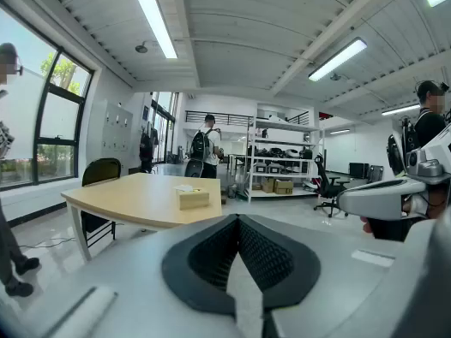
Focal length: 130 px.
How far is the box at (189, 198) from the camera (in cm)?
67.6
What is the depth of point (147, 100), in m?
3.649
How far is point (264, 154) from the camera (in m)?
2.909
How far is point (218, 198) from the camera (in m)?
0.796
